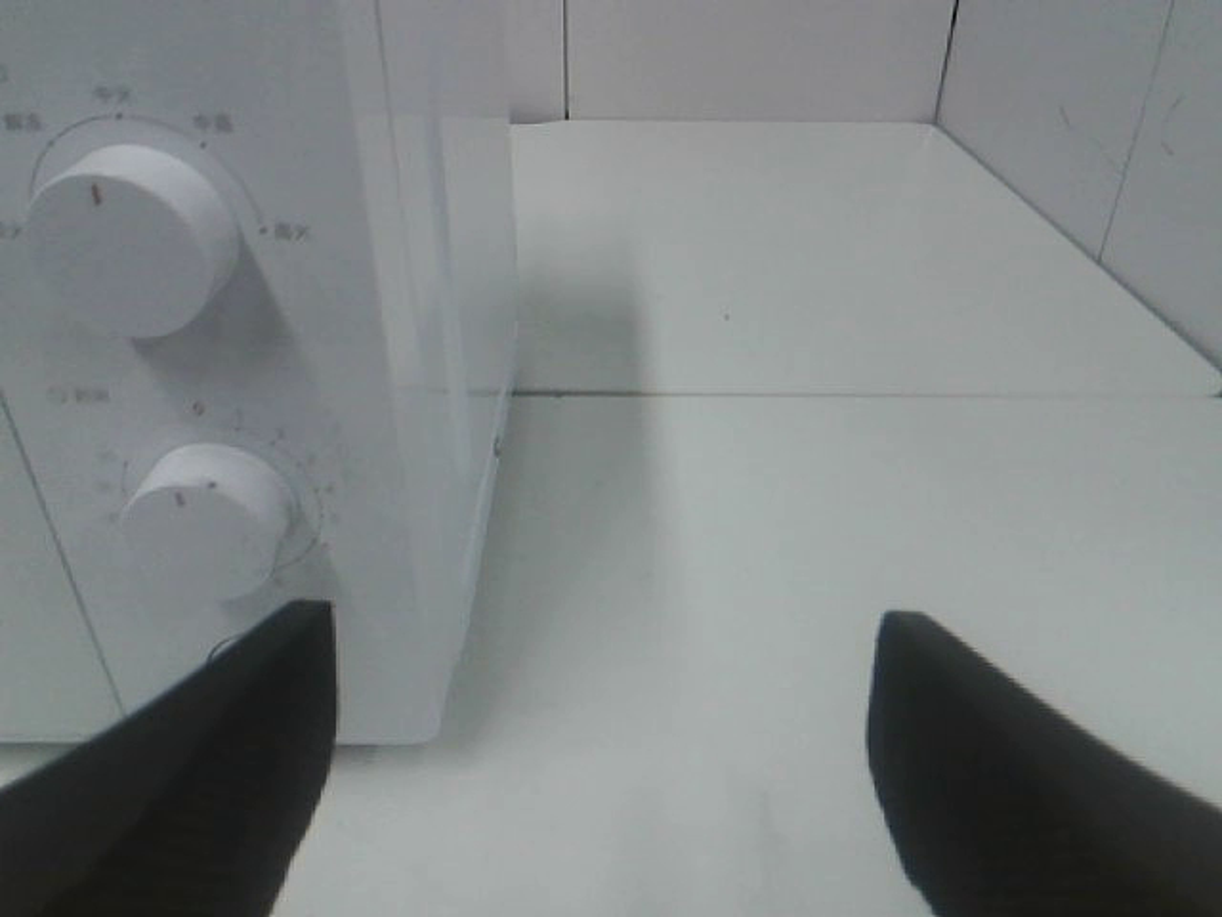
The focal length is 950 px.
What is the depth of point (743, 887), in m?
0.269
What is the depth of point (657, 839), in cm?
28.2
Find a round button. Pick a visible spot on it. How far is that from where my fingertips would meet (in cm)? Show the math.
Where the fingertips would meet: pixel (613, 670), depth ≈ 12.0 cm
Round button: pixel (134, 239), depth ≈ 18.9 cm
Ahead = object depth - fingertip depth = 18.9 - 12.0 = 6.9 cm
Right of the fingertips ≈ -9.4 cm
Down from the fingertips ≈ -6.7 cm
Straight-line distance = √(ahead² + right² + down²) = √(6.9² + (-9.4)² + (-6.7)²) = 13.4 cm
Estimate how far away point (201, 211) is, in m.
0.193
